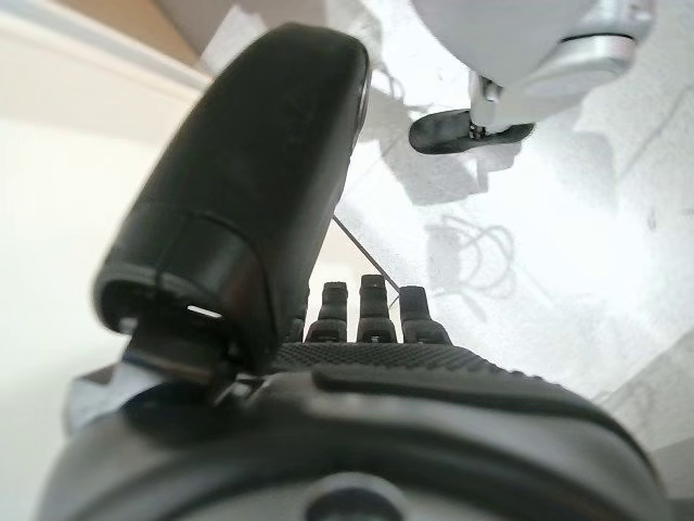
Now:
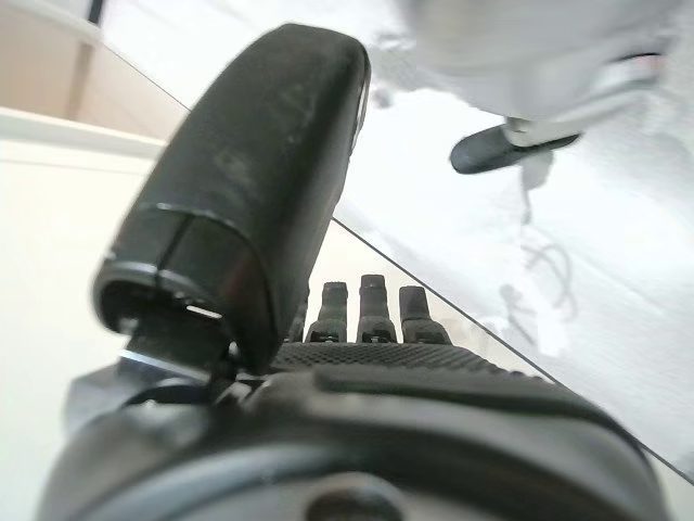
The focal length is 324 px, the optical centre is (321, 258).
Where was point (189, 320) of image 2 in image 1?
on the gripper
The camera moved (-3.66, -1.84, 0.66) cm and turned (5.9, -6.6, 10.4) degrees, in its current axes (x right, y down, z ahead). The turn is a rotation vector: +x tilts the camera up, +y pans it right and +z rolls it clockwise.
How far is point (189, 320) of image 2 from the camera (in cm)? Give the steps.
In image 1: it moves with the camera, so can't triangulate
Depth: about 5.6 cm
